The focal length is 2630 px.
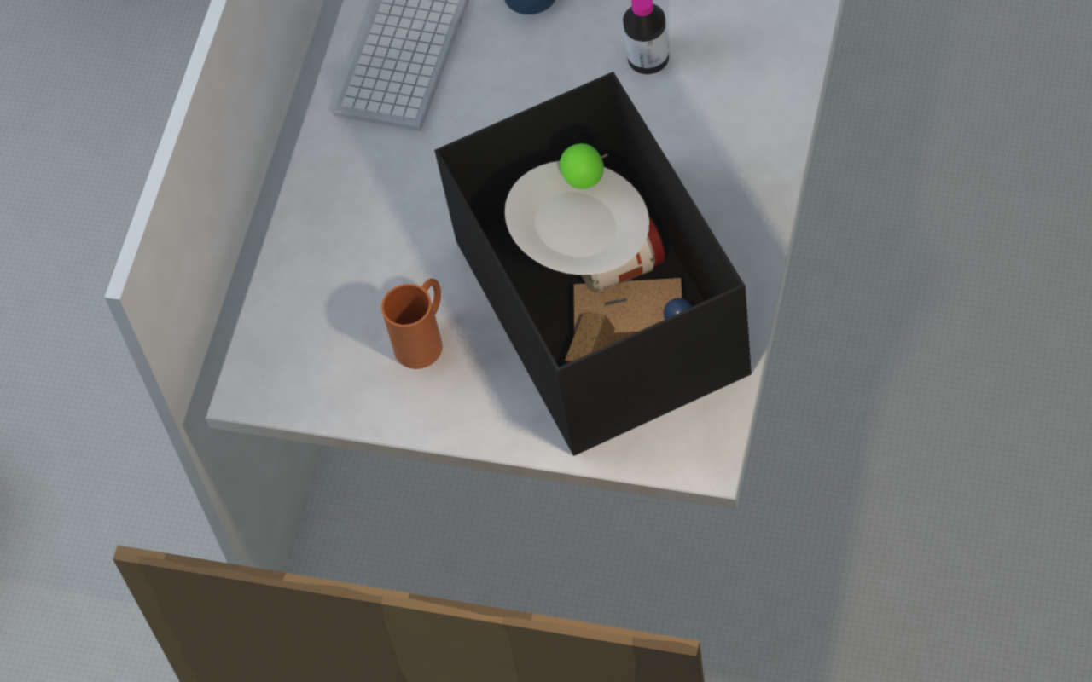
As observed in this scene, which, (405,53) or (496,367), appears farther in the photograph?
(405,53)

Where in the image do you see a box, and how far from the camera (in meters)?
(590,336), 3.407 meters

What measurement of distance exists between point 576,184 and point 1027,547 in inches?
41.60

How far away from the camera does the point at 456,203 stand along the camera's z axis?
11.297 ft

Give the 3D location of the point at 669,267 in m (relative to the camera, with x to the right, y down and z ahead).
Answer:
(0.167, -0.100, 3.556)

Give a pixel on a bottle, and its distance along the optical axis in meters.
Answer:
[646, 37], 3.656 meters

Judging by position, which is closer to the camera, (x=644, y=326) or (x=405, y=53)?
(x=644, y=326)

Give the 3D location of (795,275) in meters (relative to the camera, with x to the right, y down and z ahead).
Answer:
(0.410, -0.107, 4.320)

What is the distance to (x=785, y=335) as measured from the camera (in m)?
4.263

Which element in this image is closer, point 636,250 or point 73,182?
point 636,250

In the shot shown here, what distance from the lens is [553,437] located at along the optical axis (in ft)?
11.293

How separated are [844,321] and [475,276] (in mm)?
900

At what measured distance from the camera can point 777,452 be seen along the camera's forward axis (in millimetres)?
4155

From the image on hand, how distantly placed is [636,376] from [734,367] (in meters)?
0.159

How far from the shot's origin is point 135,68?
468.3cm

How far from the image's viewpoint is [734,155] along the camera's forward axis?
11.953 feet

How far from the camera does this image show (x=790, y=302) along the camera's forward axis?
429.5cm

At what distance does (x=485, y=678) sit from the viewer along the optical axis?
3333 millimetres

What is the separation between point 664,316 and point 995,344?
0.968m
